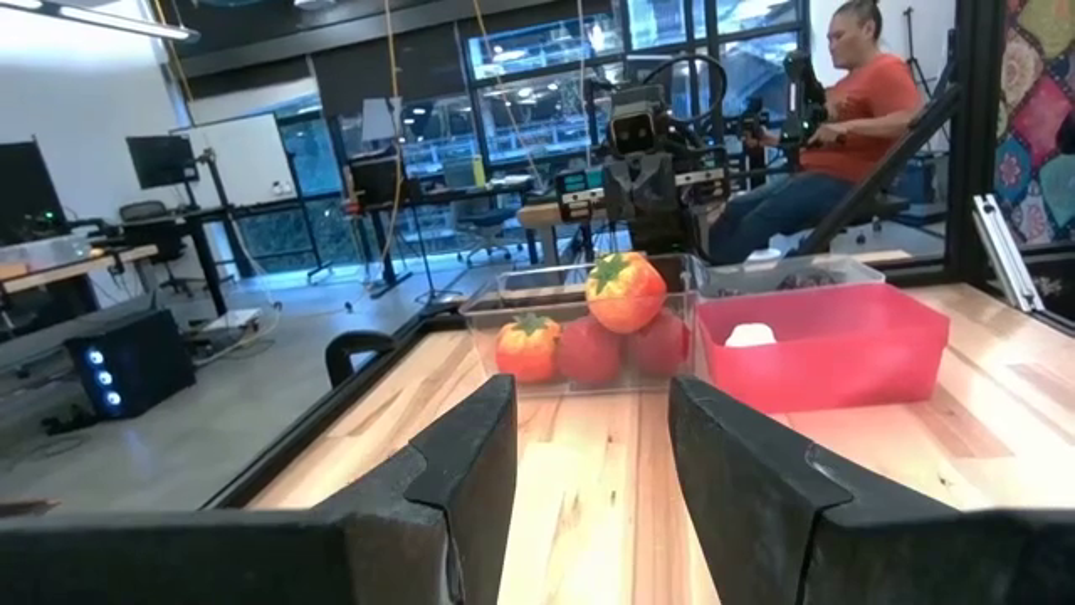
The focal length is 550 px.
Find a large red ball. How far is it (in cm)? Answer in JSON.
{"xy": [592, 347], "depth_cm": 52.5}
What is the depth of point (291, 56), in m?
4.44
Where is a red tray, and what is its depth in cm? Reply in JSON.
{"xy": [857, 352], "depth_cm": 42.9}
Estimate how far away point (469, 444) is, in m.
0.07
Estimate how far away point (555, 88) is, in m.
4.25
